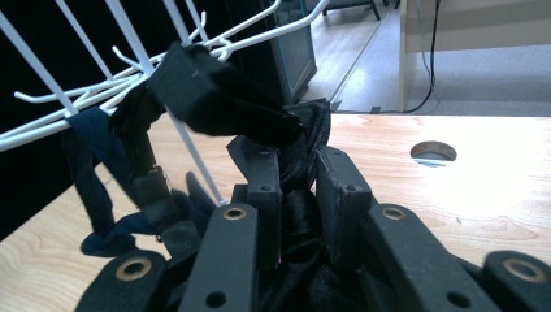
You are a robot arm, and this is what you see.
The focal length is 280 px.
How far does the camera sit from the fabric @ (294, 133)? 11.1 cm
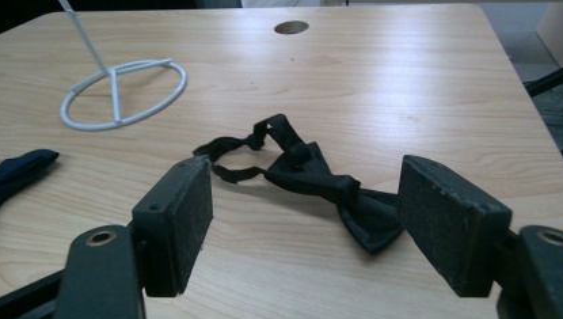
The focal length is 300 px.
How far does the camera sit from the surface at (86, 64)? 40.3 cm
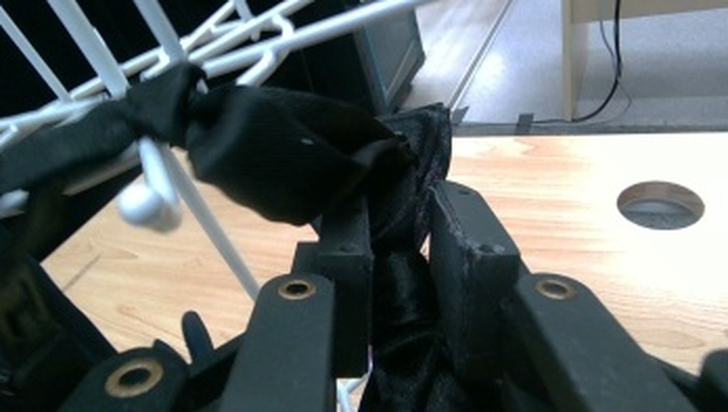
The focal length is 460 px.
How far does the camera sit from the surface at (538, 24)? 207.6 cm
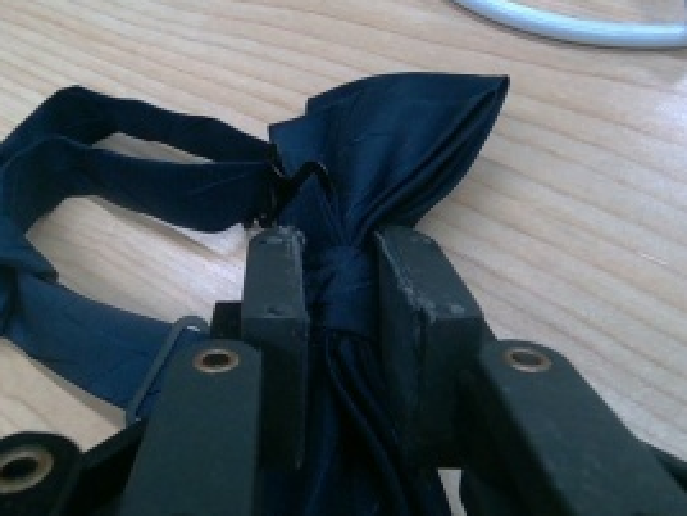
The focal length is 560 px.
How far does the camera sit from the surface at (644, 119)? 13.3 cm
